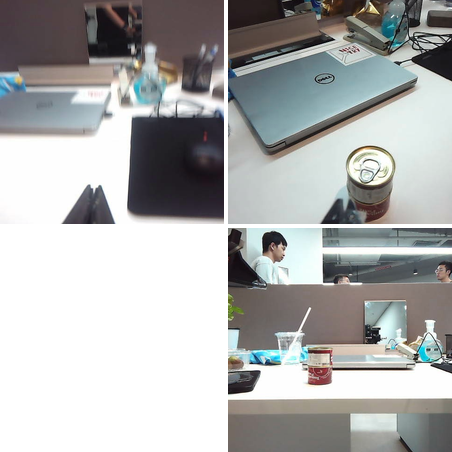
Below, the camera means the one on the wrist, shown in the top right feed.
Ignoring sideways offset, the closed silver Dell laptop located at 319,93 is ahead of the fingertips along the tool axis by 340mm.
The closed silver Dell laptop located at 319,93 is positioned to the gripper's left.
